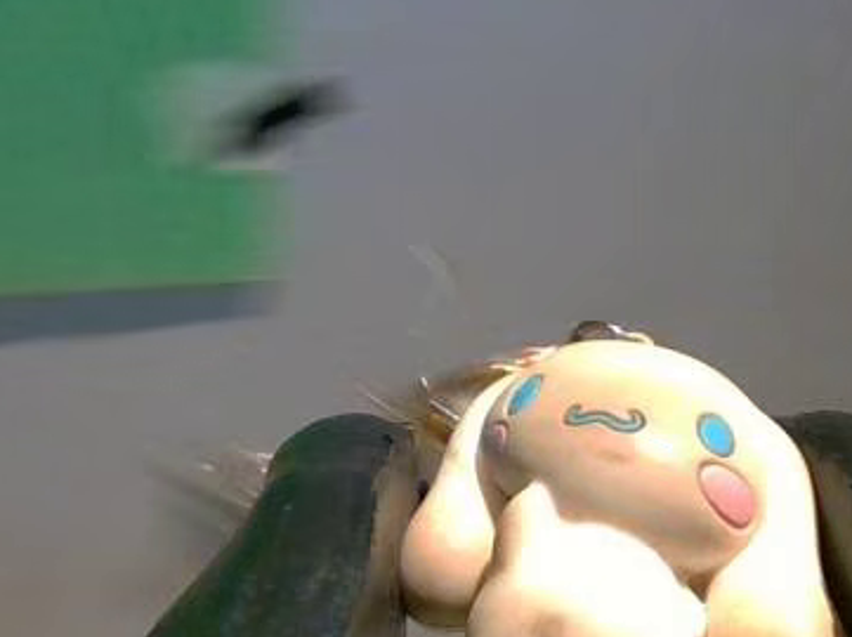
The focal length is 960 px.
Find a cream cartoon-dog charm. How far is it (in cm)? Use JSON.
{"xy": [612, 524], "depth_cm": 8.1}
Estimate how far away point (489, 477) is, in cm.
8.9
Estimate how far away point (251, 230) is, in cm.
41.7
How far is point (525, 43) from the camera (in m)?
0.428
